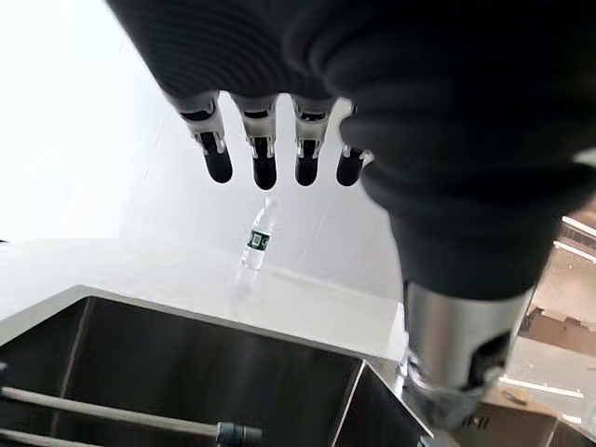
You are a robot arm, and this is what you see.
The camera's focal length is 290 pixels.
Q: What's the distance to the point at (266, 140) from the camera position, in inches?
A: 6.6in
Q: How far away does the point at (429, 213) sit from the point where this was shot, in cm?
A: 6.1cm
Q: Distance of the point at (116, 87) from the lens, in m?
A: 0.875m
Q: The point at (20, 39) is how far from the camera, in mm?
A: 829mm
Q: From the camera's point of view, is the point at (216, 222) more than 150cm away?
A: no
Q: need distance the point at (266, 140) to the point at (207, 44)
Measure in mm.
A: 96mm
